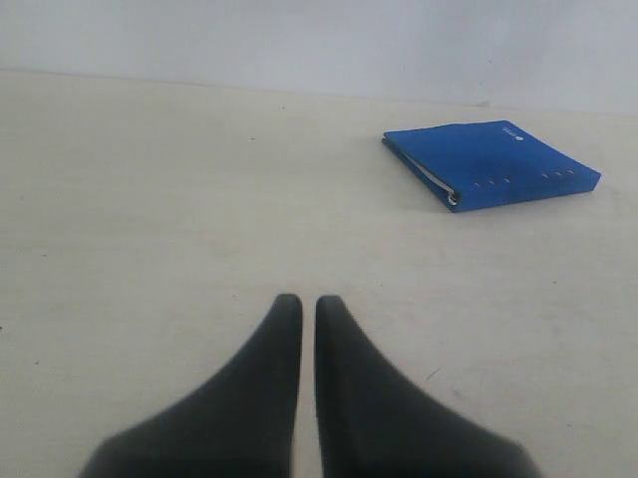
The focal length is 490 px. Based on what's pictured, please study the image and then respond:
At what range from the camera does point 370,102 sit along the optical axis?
0.664 m

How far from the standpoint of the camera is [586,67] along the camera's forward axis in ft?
2.298

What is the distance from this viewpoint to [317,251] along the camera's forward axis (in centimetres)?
39.5

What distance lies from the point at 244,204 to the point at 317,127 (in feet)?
0.599

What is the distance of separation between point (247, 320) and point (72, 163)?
0.253 meters

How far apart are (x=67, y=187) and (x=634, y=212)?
0.540m

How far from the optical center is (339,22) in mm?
622

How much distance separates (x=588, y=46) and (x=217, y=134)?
52.1 centimetres

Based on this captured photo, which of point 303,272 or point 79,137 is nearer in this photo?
point 303,272

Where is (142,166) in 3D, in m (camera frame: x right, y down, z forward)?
(-0.166, -0.047, 0.467)

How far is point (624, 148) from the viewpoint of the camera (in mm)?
629

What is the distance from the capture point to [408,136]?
20.88 inches

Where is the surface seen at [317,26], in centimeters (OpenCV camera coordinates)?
(0.0, -24.1, 62.2)

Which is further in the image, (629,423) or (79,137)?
(79,137)

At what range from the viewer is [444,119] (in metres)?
0.649

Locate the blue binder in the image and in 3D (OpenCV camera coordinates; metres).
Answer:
[493,164], at (0.177, -0.052, 0.495)

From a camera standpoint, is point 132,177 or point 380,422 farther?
point 132,177

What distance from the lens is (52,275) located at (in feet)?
1.128
